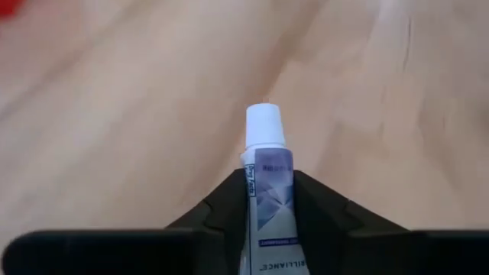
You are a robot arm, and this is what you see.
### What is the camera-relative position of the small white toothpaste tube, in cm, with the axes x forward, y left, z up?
[8.5, -0.9, -4.1]

